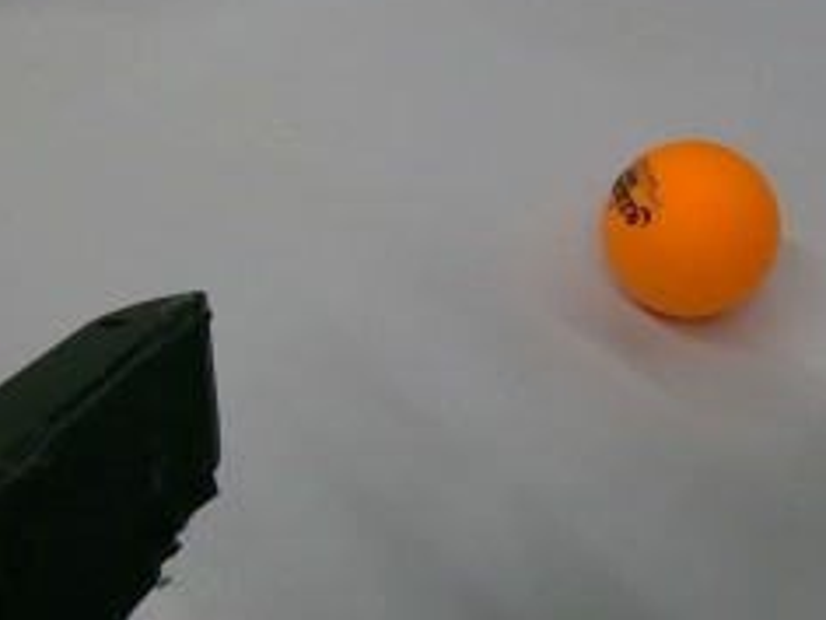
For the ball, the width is four centimetres.
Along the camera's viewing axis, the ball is sixteen centimetres out.
